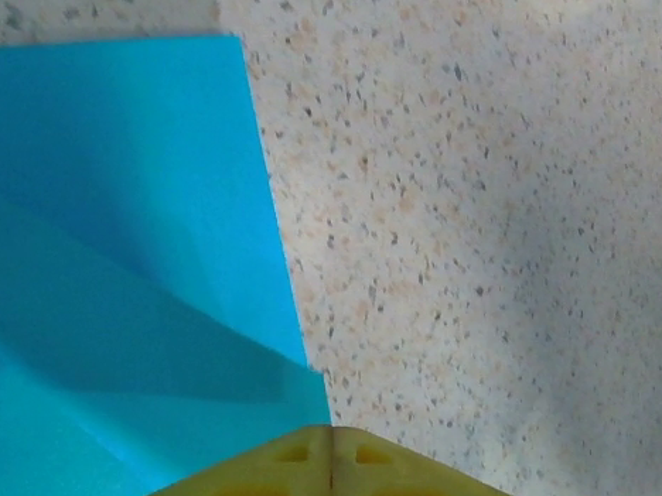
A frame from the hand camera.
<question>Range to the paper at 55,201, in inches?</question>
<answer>Around 4.2in.</answer>
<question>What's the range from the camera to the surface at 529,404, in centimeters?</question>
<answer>Maybe 21.6cm.</answer>
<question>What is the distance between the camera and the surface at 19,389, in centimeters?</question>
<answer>About 10.5cm.</answer>
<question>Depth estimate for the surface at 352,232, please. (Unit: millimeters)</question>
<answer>The surface at 352,232 sits about 157mm away.</answer>
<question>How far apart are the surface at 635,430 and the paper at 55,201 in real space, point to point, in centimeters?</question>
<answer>~28.7cm</answer>
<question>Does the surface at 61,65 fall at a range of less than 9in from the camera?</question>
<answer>Yes</answer>
